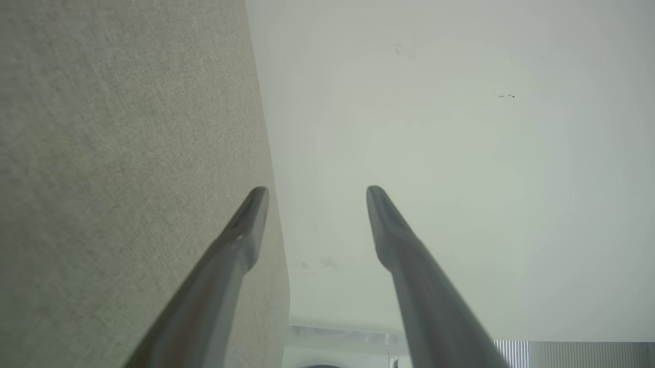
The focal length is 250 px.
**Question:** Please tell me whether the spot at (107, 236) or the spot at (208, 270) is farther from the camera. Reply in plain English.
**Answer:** Of the spot at (107, 236) and the spot at (208, 270), the one sitting further away is the spot at (107, 236).

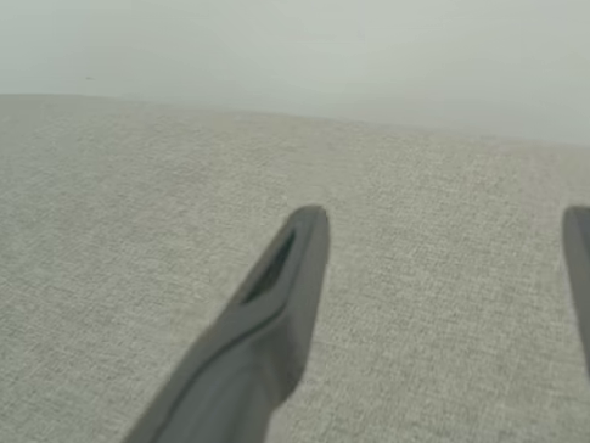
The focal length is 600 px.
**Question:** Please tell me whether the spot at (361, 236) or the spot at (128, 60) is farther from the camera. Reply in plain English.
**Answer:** Of the spot at (361, 236) and the spot at (128, 60), the one sitting further away is the spot at (128, 60).

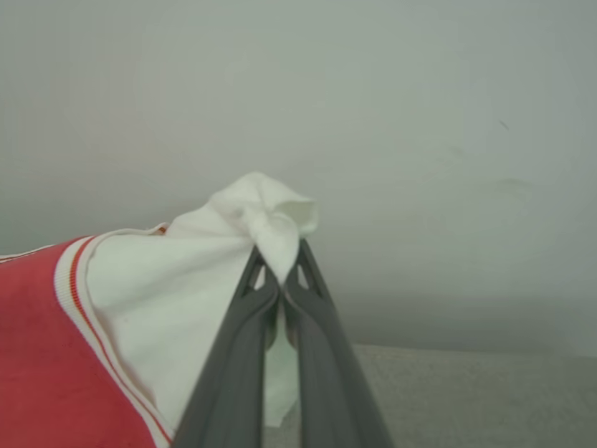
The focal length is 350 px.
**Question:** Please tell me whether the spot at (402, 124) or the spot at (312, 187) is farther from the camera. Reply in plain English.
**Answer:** Of the spot at (402, 124) and the spot at (312, 187), the one sitting further away is the spot at (312, 187).

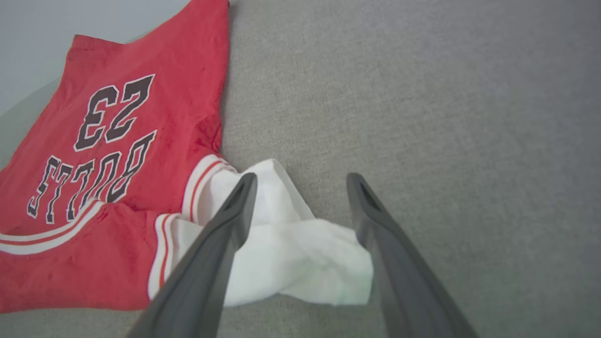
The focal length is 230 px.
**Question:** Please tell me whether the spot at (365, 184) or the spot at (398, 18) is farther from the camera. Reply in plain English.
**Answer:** Of the spot at (365, 184) and the spot at (398, 18), the one sitting further away is the spot at (398, 18).

